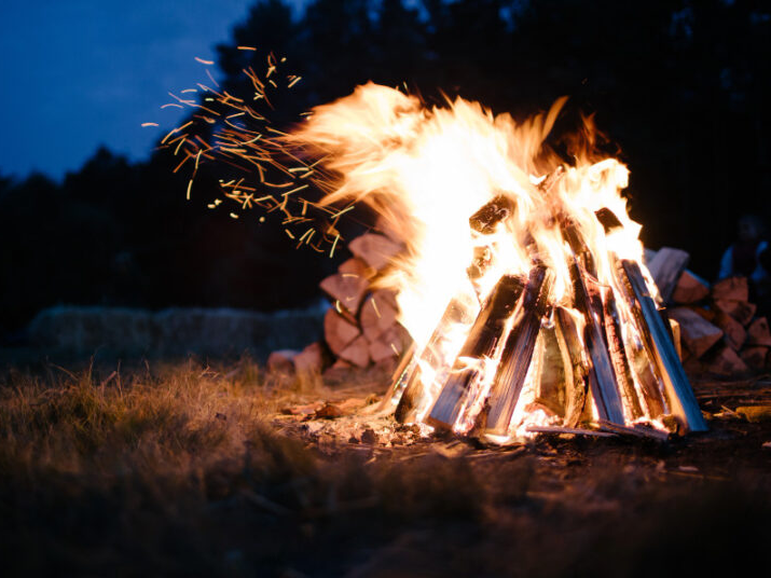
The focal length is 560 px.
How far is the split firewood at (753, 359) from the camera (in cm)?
542.6
